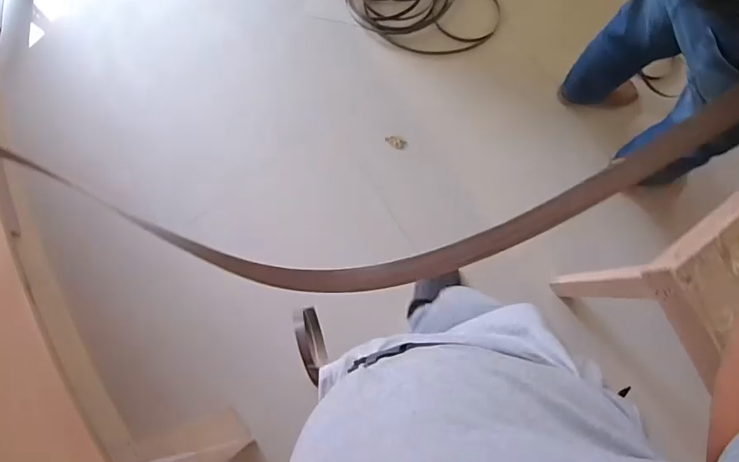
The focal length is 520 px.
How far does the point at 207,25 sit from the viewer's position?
1.502m

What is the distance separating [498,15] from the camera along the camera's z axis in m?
1.404

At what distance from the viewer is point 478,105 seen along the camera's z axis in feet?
4.440

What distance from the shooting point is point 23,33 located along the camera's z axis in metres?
1.777

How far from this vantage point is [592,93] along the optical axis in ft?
3.826

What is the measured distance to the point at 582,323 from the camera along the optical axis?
129.6 centimetres

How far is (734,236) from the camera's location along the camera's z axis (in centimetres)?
51.6

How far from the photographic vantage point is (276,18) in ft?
4.778

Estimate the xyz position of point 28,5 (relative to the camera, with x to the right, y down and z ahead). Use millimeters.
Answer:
(-1563, -978, 1766)

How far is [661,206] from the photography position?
126.8 centimetres

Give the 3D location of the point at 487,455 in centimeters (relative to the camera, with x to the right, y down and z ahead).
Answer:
(6.3, 12.6, 26.5)
